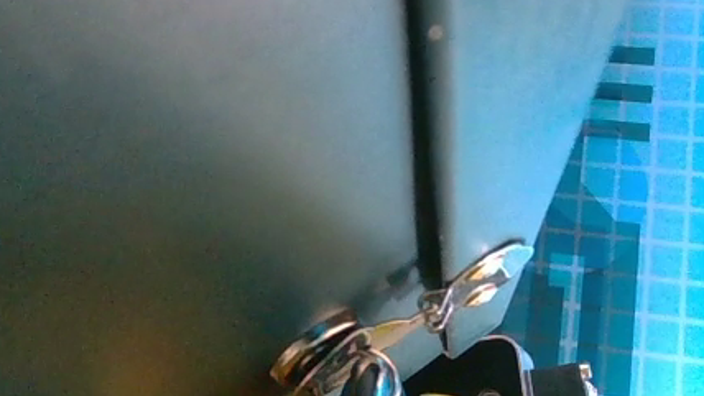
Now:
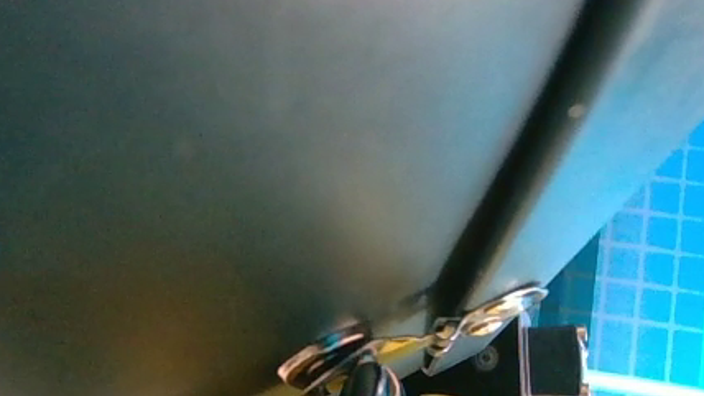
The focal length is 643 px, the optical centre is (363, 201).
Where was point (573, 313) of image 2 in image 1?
[612, 351]
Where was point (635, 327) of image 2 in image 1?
[679, 366]
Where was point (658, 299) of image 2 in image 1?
[703, 336]
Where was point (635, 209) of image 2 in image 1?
[673, 242]
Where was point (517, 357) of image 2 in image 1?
out of view
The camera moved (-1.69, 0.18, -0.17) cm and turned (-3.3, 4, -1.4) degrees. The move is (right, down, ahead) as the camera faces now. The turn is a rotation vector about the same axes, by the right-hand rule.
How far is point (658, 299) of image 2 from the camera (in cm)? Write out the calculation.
Same point in image 1: (703, 336)
Lens distortion: small
Without the rotation = (703, 336) rotated by (3.3, -4, 1.4) degrees = (642, 301)
Shift in x = 642 - 658 = -16 px
Pixels from centre = 642 - 363 = 279 px
Depth = (focal length · move right - pixels from centre · move ahead) / shift = (643 · (-1.69) - 279 · (-0.17)) / (-16) = (-1086.67 - (-47.43)) / (-16) = -1039.24 / (-16) = 65.0 cm
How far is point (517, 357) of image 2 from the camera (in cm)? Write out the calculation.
Same point in image 1: out of view, so can't triangulate
Estimated depth ≈ 20.1 cm
